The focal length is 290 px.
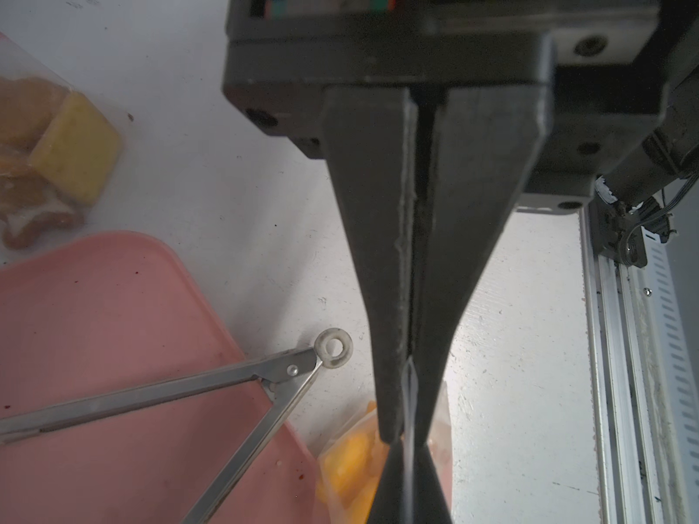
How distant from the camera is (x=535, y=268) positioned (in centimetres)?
26.7

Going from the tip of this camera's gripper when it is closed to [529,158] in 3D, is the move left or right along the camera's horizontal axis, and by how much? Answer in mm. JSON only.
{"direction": "right", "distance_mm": 20}

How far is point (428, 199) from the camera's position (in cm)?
6.0

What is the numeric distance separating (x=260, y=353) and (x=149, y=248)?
0.308 feet

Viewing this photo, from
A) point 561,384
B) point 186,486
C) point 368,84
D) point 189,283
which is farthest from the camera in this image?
point 561,384

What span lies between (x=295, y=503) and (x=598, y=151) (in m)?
0.206

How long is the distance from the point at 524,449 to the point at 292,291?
0.665ft

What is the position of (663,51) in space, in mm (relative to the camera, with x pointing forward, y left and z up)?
(55, -66, 42)

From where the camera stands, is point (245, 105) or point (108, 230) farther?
point (108, 230)

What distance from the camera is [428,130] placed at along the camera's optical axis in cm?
6.0

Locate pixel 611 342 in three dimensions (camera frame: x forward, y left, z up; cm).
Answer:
(24.9, -25.4, -7.3)

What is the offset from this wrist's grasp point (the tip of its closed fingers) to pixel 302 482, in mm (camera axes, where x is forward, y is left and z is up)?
(77, 40, -64)

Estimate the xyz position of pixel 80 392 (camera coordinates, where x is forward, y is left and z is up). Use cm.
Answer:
(17.1, 13.8, -6.4)

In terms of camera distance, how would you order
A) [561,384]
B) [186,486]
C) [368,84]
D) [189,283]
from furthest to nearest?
[561,384], [189,283], [186,486], [368,84]

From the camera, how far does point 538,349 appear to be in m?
0.234

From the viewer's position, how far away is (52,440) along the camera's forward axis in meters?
0.162

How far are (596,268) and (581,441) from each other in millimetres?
169

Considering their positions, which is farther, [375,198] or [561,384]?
[561,384]

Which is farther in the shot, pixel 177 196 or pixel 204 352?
pixel 177 196

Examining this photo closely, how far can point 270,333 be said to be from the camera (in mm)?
199

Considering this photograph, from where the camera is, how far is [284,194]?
24.4 cm

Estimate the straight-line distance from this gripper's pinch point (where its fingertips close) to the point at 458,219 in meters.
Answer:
0.072

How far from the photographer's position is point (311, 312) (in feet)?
0.686

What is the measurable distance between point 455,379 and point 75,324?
0.236 m

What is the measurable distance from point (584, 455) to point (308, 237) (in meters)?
0.273

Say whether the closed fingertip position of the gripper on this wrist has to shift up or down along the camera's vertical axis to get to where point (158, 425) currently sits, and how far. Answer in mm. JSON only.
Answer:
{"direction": "down", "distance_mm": 27}

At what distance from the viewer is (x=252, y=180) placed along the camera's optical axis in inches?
9.59
